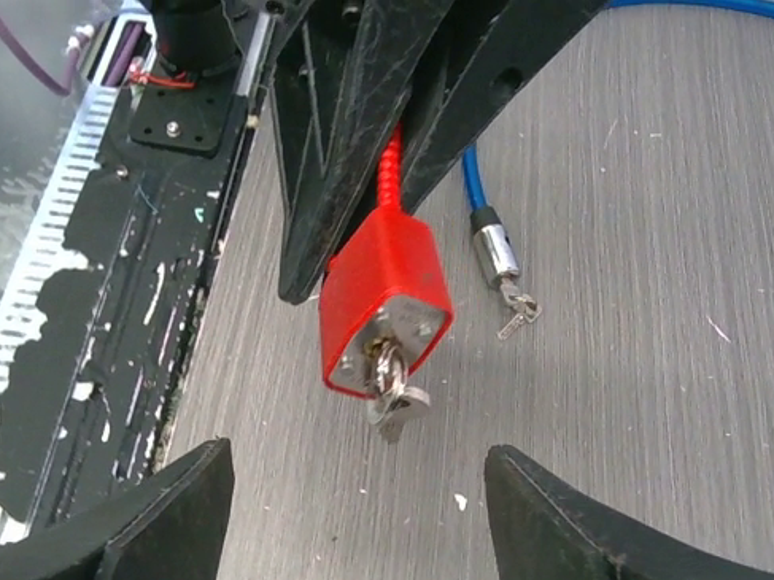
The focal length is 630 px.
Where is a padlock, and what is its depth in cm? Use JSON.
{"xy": [383, 294], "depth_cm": 12.5}
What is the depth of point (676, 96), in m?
0.554
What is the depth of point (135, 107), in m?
0.498
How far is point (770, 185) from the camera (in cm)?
52.2
